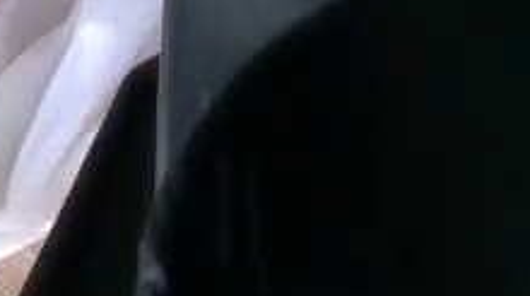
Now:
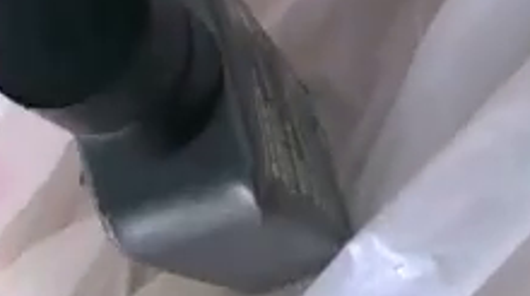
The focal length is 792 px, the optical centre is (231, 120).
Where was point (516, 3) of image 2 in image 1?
out of view
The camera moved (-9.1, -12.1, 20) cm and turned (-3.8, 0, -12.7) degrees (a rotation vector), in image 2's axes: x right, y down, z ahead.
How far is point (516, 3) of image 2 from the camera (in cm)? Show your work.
Same point in image 1: out of view, so can't triangulate
Depth by eye ≈ 21.6 cm
